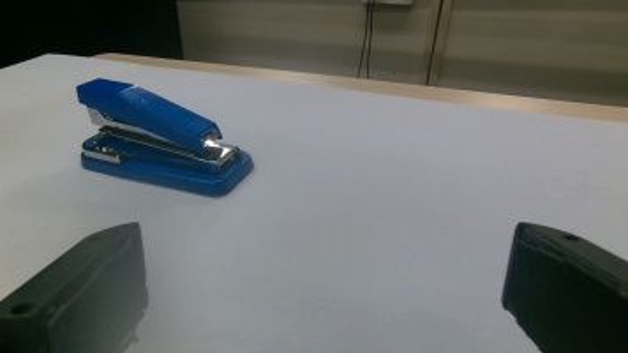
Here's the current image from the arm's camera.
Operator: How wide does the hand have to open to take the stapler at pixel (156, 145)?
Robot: Looks like 0.058 metres.
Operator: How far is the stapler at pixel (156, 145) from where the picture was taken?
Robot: Maybe 0.271 metres.
